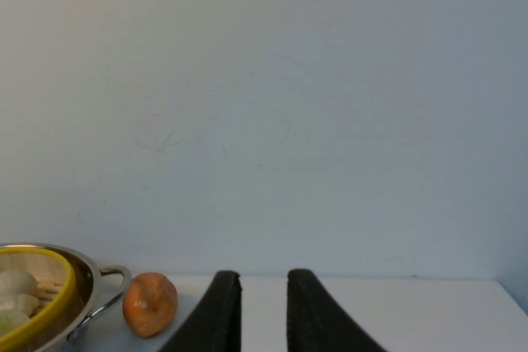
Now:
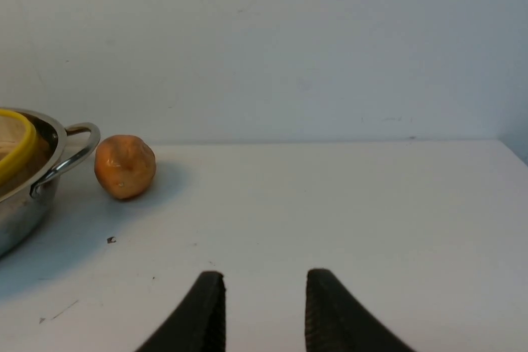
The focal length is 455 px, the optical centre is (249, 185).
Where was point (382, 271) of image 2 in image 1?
out of view
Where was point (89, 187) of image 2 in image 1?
[115, 321]
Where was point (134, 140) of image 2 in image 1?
[160, 280]
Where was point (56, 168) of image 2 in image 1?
[91, 314]
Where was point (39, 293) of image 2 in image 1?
out of view
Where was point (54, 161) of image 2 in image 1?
[90, 306]
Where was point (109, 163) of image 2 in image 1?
[137, 304]
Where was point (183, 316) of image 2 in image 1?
on the gripper
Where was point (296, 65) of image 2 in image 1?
[306, 211]
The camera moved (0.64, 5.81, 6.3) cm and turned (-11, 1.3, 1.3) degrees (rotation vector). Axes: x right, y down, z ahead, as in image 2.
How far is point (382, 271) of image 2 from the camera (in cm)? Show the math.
Same point in image 1: out of view, so can't triangulate
Depth ≈ 37.1 cm
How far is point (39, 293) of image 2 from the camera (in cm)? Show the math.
Same point in image 1: out of view, so can't triangulate
Depth ≈ 37.4 cm
